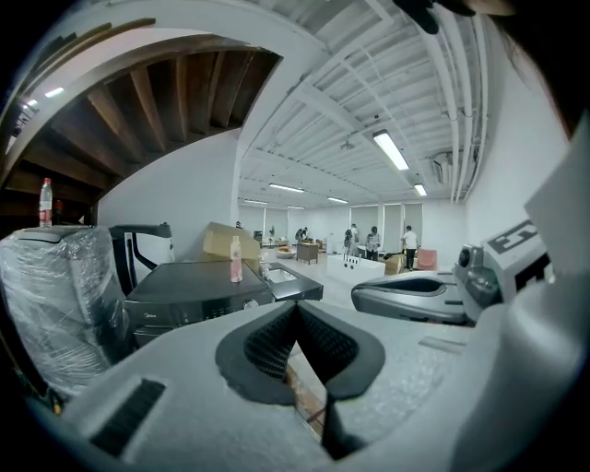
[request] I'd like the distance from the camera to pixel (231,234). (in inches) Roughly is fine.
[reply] around 55 inches
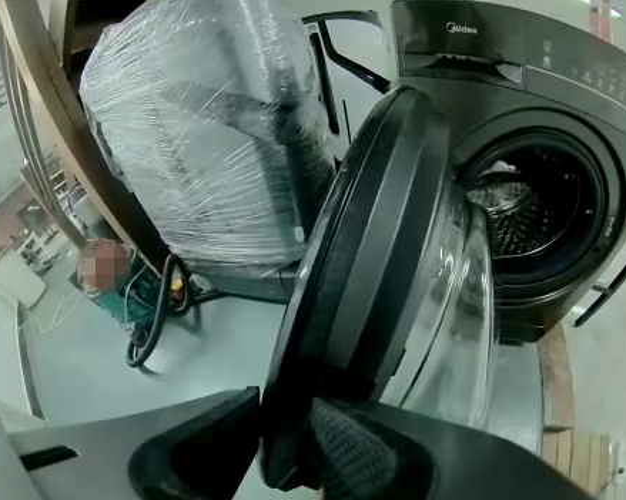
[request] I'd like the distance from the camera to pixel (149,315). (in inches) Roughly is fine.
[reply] around 31 inches
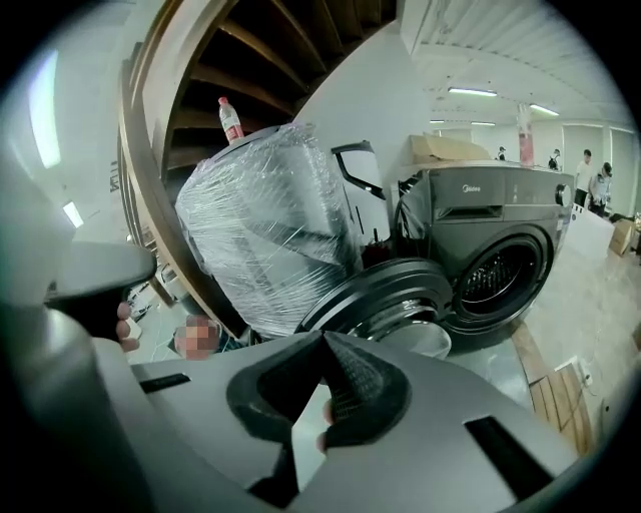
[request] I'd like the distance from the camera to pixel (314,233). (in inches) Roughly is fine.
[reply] around 18 inches
